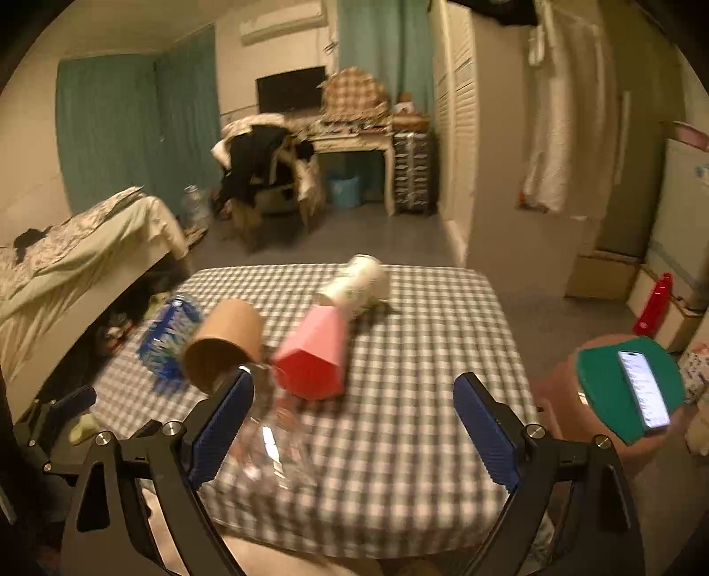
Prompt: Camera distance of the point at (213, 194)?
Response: Approximately 2.43 m

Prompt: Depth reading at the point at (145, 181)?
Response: Approximately 2.30 m

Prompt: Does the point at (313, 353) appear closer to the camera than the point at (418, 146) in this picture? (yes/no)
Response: Yes

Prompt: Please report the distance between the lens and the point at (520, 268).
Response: Approximately 1.09 m

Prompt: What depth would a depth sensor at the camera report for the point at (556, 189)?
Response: Approximately 0.80 m

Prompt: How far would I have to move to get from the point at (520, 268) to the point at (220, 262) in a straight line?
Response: Approximately 1.79 m

